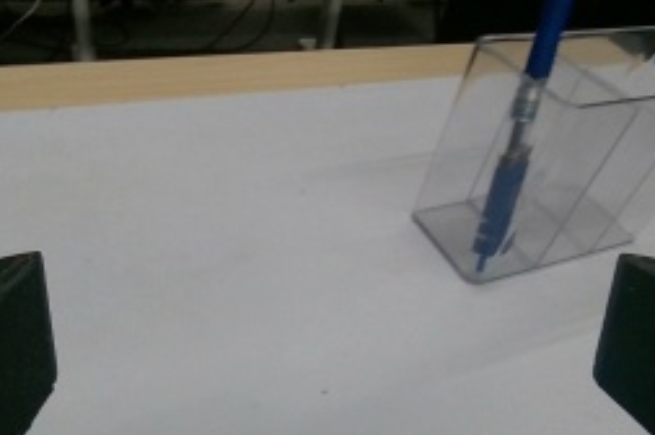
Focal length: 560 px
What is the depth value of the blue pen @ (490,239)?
Maybe 26.4 centimetres.
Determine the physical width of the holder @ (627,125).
Something like 16.1 centimetres.
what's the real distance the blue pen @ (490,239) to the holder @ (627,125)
About 7.2 centimetres, straight-line.
